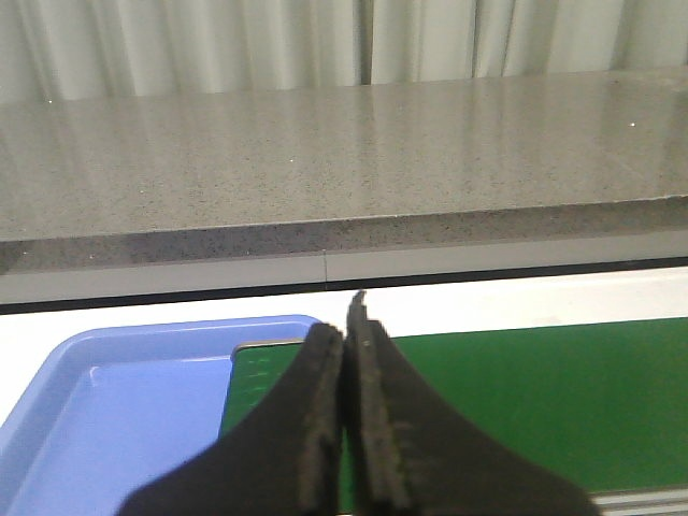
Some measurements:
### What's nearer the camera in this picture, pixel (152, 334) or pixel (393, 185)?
pixel (152, 334)

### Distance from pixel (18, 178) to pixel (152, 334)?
37.6 centimeters

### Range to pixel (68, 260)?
58.2 centimeters

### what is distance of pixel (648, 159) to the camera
66.2 centimeters

